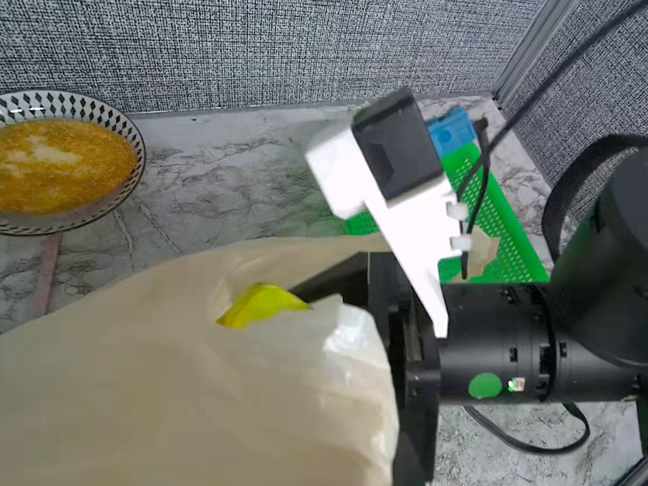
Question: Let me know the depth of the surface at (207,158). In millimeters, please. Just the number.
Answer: 591

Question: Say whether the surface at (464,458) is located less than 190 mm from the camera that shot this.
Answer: no

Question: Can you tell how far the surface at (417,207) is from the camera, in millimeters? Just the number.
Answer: 137

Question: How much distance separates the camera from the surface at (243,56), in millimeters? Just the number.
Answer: 607

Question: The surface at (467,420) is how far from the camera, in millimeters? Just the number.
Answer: 487

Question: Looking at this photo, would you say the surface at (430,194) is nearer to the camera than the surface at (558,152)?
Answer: yes

